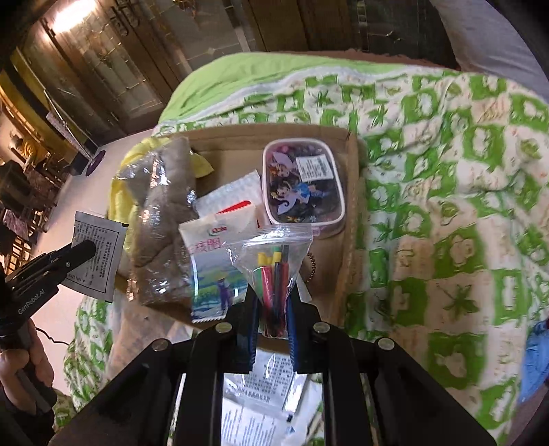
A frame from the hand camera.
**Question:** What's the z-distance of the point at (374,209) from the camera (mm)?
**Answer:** 194

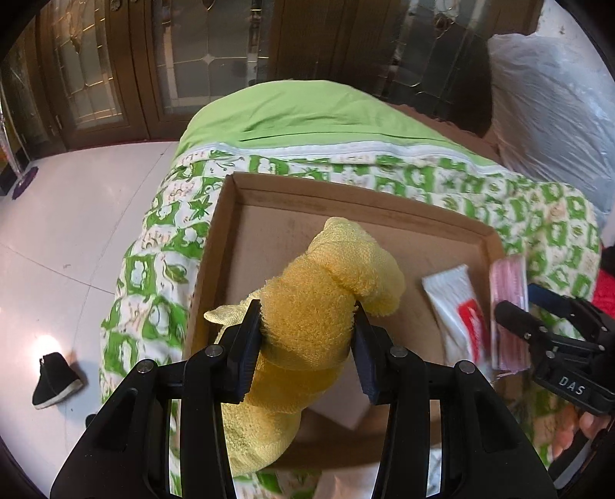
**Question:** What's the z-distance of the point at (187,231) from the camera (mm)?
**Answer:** 184

